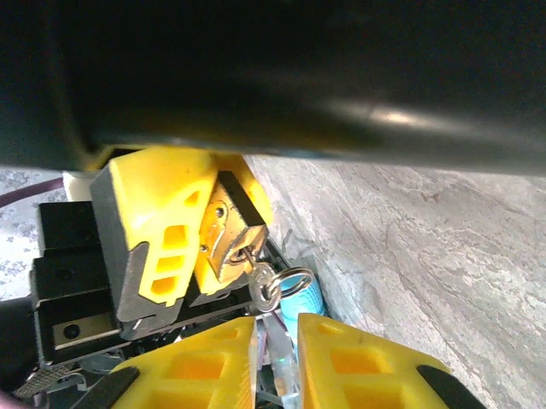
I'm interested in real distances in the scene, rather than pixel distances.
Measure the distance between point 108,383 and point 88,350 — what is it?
0.089 meters

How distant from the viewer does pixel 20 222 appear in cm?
63.2

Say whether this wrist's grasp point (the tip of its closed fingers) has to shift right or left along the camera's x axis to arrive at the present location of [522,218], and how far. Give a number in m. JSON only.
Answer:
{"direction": "right", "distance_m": 0.084}

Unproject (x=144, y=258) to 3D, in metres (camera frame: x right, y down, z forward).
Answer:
(-0.041, 0.017, 0.105)

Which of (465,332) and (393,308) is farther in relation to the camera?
(393,308)

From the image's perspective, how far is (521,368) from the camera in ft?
0.419

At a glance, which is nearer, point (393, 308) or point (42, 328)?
point (42, 328)

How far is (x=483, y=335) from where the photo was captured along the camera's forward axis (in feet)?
0.469

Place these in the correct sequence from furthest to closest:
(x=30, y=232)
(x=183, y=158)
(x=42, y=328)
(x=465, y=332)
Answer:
1. (x=30, y=232)
2. (x=465, y=332)
3. (x=42, y=328)
4. (x=183, y=158)

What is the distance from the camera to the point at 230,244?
0.345ft

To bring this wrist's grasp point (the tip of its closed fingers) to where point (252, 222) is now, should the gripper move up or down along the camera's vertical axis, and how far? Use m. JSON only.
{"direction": "up", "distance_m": 0.030}

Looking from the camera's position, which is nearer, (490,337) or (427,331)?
(490,337)

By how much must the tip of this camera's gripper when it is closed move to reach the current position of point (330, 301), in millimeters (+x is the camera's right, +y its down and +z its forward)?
(54, 60, 233)

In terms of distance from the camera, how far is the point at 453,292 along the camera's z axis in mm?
155

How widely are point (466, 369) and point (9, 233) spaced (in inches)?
30.00

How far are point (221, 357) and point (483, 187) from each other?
4.44 inches

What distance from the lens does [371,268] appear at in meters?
0.229

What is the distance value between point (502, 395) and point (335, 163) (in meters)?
0.161

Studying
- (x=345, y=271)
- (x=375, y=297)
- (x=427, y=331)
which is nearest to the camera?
(x=427, y=331)

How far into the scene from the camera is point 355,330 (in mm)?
80

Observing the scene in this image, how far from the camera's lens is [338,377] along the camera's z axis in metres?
0.060

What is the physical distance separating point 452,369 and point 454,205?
0.089 metres

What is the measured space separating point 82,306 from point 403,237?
160 millimetres

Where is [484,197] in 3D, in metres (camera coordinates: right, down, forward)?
(0.080, -0.003, 0.126)

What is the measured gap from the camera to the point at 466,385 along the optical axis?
161 mm

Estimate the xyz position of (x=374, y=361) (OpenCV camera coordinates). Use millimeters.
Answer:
(21, 34, 70)

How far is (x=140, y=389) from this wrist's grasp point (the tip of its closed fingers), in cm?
4.4
